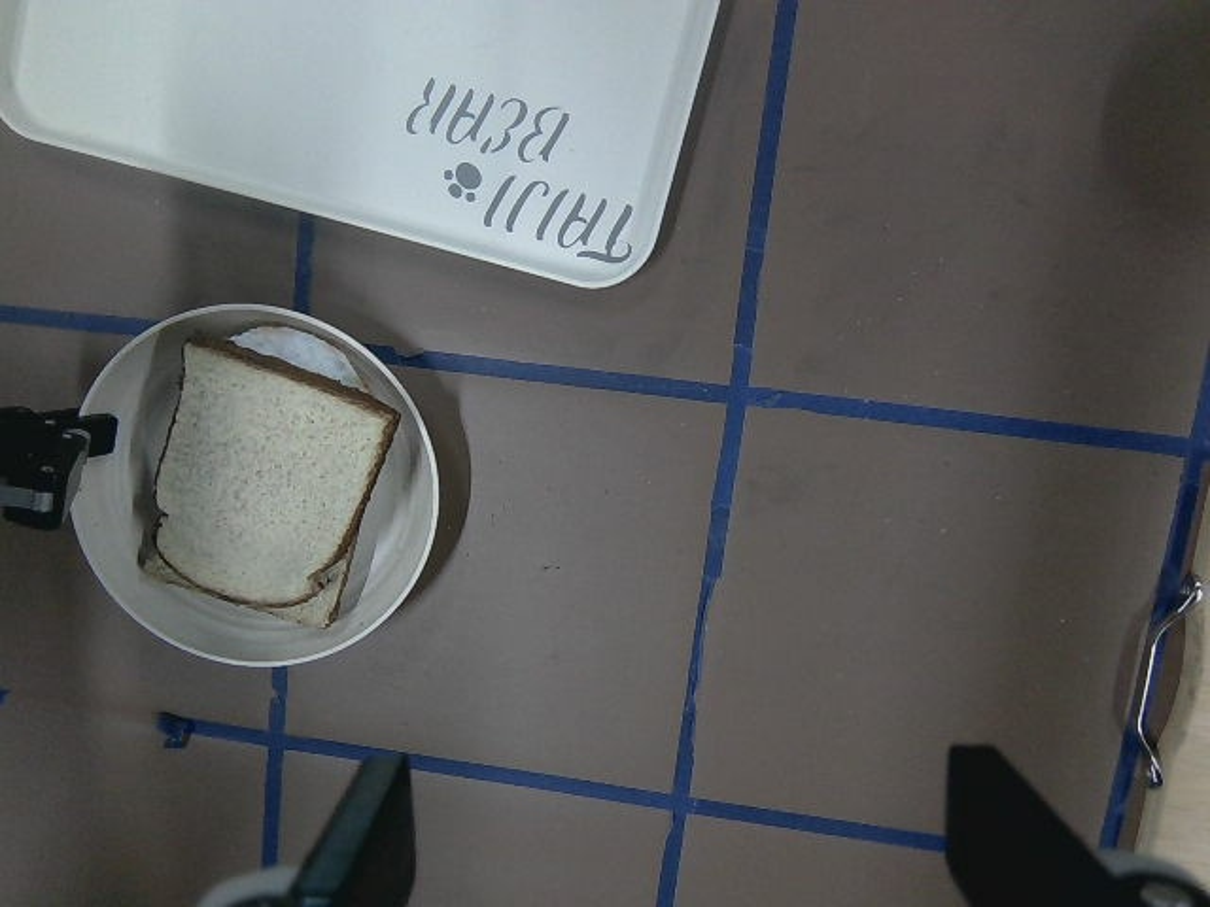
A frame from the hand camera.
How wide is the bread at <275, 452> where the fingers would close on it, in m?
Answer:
~0.113 meters
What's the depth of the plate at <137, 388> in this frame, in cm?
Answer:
~48.3 centimeters
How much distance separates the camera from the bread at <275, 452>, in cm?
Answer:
~46.3 centimeters
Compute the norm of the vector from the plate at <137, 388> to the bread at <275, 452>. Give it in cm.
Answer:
~9.3 centimeters
